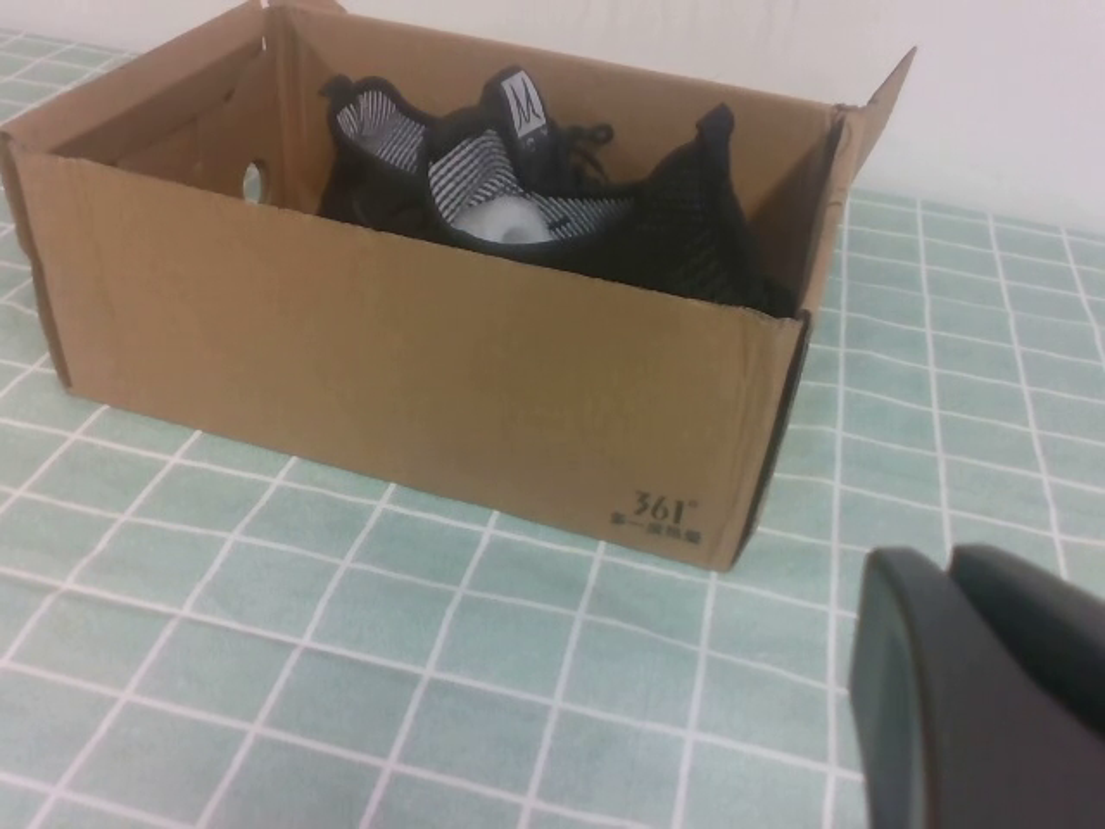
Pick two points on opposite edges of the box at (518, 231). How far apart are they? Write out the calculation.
True size ≈ 30.0 cm
Edge pixels: (49, 103), (814, 313)
Size in pixels = √((814 - 49)² + (313 - 103)²) = 793 px
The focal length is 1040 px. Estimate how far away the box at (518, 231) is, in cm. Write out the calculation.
Depth = focal length · true size / size in pixels = 1040 · 30.0 / 793 = 39.3 cm
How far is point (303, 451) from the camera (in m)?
0.45
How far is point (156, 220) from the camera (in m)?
0.40
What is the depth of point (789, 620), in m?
0.39
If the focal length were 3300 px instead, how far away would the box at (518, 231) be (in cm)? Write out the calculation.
Depth = focal length · true size / size in pixels = 3300 · 30.0 / 793 = 124.8 cm
